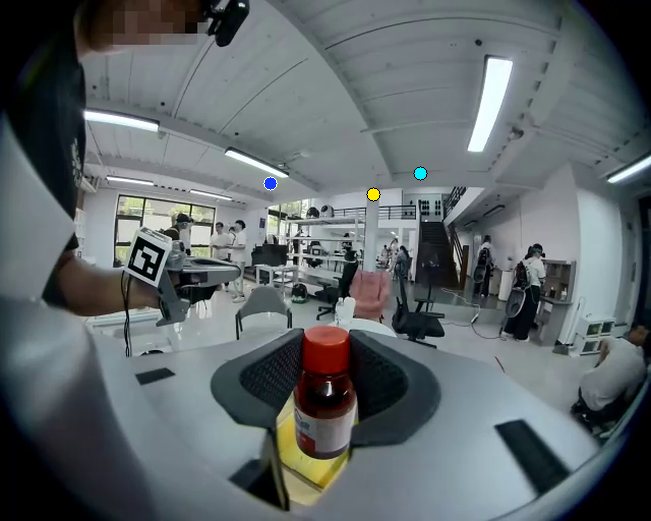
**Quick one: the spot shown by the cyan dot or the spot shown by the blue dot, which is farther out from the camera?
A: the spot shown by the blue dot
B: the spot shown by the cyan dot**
A

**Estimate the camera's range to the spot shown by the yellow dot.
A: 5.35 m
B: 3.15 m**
B

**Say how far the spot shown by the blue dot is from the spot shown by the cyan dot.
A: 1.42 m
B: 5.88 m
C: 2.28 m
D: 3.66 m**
D

